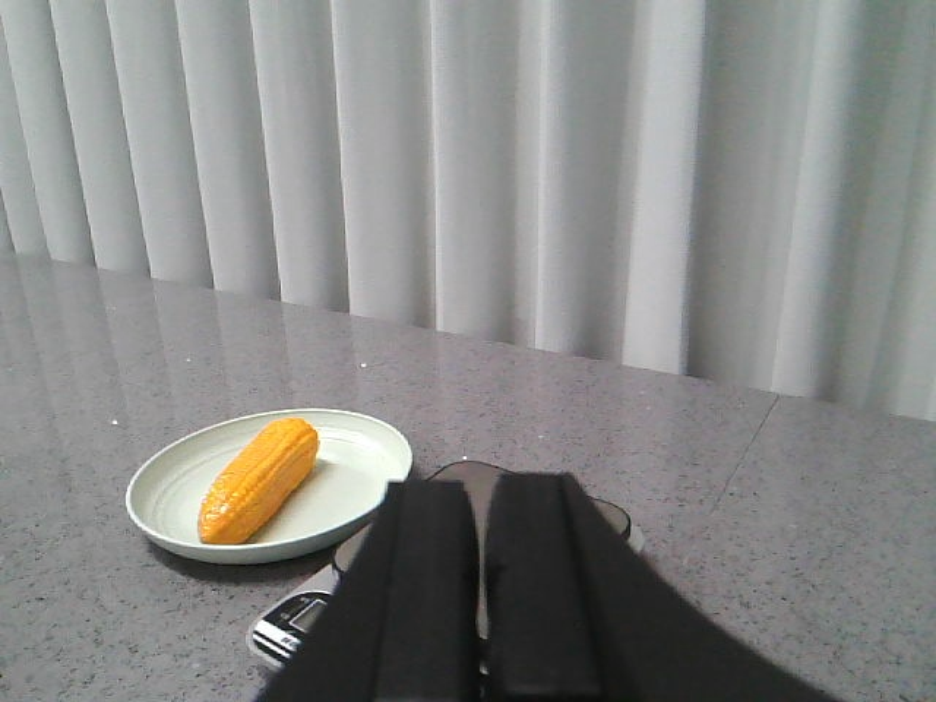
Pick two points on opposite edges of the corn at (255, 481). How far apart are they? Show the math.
True size ≈ 4.6 cm
Edge pixels: (233, 459), (279, 506)
Apparent size = √((279 − 233)² + (506 − 459)²) = 66 px
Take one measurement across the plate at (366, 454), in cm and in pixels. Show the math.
True size ≈ 19.1 cm
Edge pixels: (131, 514), (412, 458)
Apparent size = √((412 − 131)² + (514 − 458)²) = 287 px
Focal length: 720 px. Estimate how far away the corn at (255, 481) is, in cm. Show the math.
Distance from the camera = focal length × true size ÷ apparent size = 720 × 4.6 ÷ 66 = 50.2 cm
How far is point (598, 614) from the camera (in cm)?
7.5
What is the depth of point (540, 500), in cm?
10.2
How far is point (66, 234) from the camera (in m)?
1.25
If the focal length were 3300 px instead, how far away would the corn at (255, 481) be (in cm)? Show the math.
Distance from the camera = focal length × true size ÷ apparent size = 3300 × 4.6 ÷ 66 = 230.0 cm
